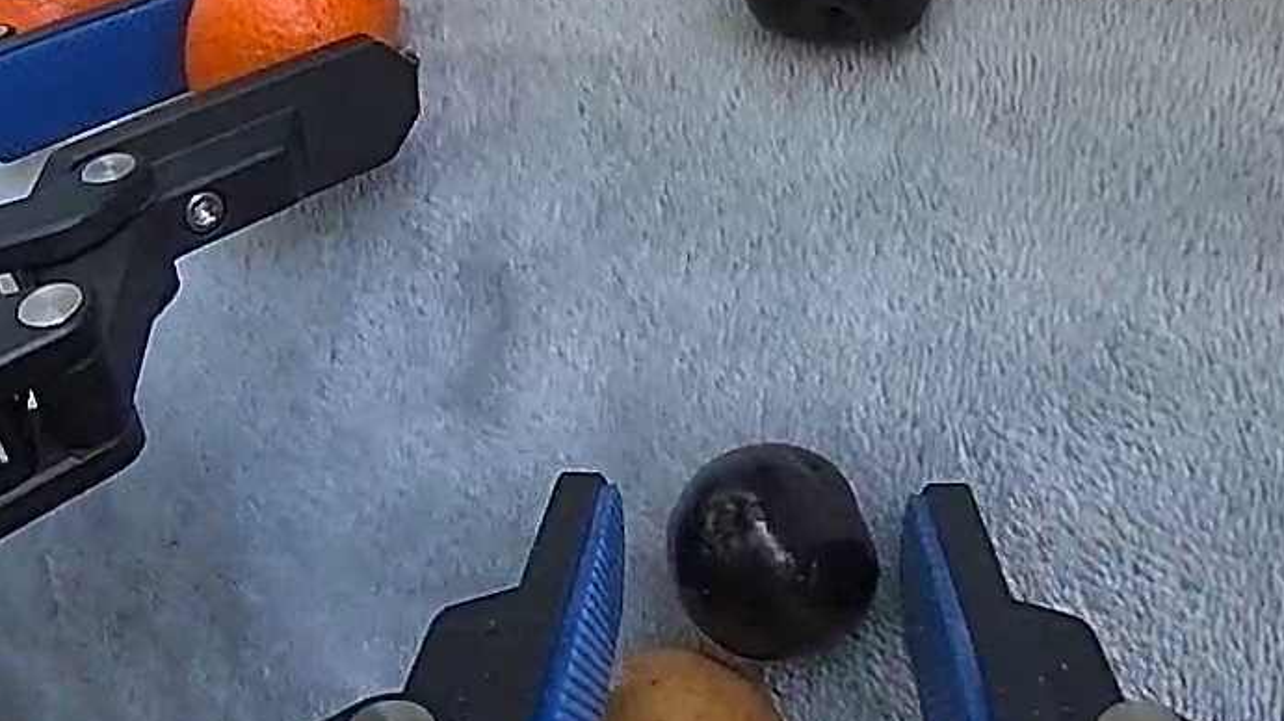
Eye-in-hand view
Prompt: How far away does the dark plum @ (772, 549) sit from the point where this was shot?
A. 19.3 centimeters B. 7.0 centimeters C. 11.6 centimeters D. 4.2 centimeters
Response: C. 11.6 centimeters

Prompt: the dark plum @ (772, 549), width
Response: 2.2 centimeters

